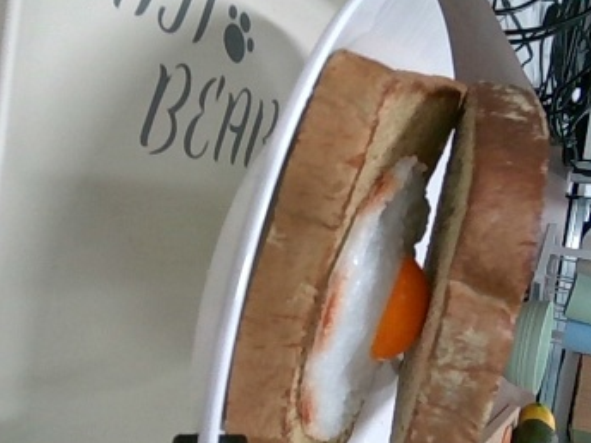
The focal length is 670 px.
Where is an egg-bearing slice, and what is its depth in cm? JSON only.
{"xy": [389, 224], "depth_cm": 19.0}
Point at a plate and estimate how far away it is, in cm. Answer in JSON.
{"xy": [392, 18], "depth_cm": 20.1}
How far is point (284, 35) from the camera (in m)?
0.263
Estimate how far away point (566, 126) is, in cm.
113.1
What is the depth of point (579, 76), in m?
0.998
